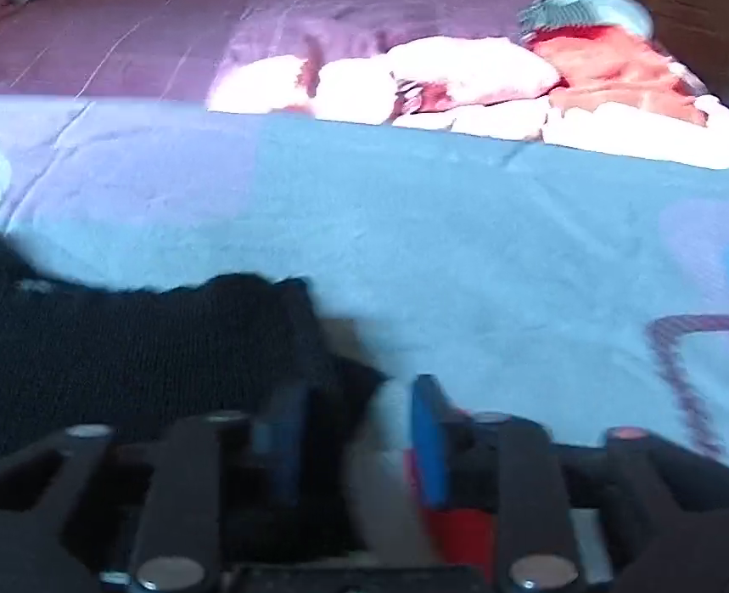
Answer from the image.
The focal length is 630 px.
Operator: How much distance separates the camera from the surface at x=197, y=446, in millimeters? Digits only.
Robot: 86
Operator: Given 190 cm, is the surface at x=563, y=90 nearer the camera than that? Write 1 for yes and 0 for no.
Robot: 1
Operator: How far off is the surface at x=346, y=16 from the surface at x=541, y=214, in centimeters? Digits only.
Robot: 99.8
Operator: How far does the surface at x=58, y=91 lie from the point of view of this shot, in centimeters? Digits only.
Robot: 95.6
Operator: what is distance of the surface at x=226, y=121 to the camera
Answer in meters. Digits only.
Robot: 0.300
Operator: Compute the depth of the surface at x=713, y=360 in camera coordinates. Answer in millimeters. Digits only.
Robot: 215
